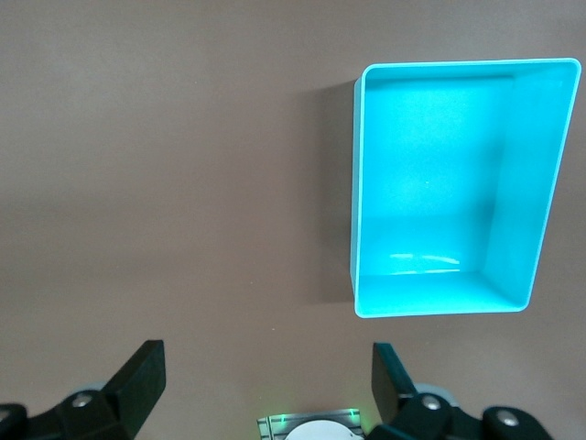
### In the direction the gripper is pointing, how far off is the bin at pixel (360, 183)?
Still 28.3 cm.

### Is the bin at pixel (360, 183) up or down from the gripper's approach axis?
Move the gripper up.

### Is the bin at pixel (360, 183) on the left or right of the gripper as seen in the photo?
The answer is right.

